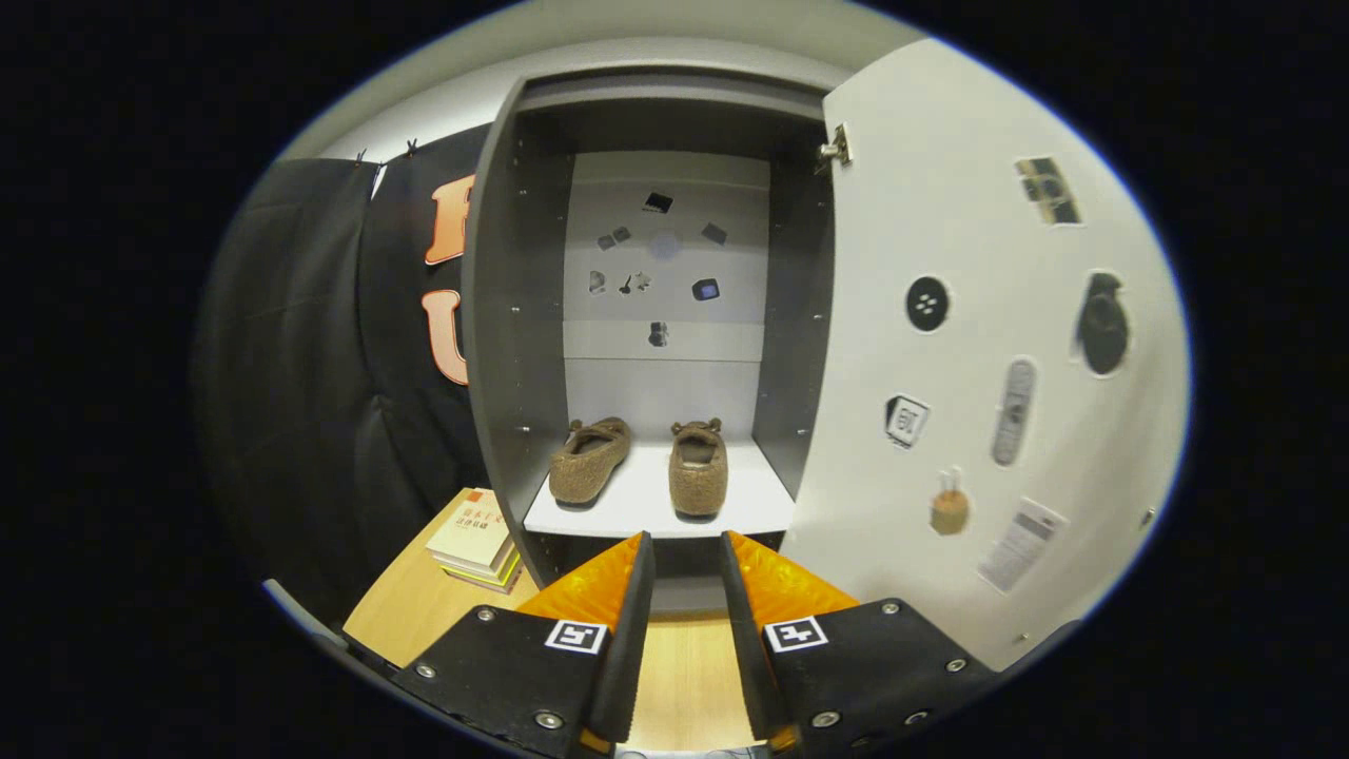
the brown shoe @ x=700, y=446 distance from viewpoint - 0.46 m
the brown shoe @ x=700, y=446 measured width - 0.06 m
